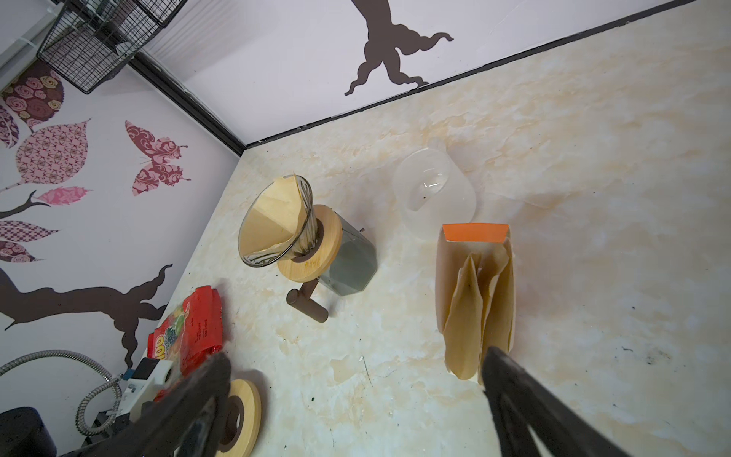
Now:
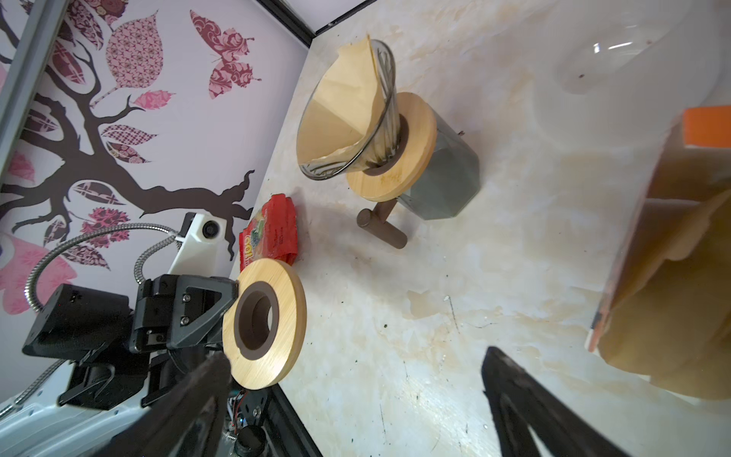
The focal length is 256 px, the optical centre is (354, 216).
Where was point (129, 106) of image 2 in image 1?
[30, 202]
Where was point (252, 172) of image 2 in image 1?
[170, 267]
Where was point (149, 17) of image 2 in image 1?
[79, 123]
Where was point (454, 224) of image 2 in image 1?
[362, 297]
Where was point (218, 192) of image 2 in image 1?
[125, 290]
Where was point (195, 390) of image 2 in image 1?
on the gripper
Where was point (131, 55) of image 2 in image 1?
[48, 153]
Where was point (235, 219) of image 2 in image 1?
[141, 321]
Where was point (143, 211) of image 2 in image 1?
[13, 321]
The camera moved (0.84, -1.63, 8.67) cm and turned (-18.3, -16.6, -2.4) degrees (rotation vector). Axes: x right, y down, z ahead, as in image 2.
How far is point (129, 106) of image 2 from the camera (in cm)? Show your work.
Match in image 1: (30, 202)
Lens distortion: small
Corrected for the turn = (30, 202) rotated by (18.3, 16.6, 2.4) degrees = (163, 120)
Disparity in x = 163 - 129 = 34 px
Pixels from centre = 163 - 354 = -191 px
Depth = (focal length * move right - pixels from centre * move ahead) / disparity = (256 * 0.84 - (-191) * 8.67) / 34 = (215.04 - (-1655.97)) / 34 = 1871.01 / 34 = 55.0 cm
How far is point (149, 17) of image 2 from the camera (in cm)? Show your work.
Match in image 1: (79, 123)
Lens distortion: small, but non-square pixels can throw off triangulation
Depth by eye ~ 54.8 cm
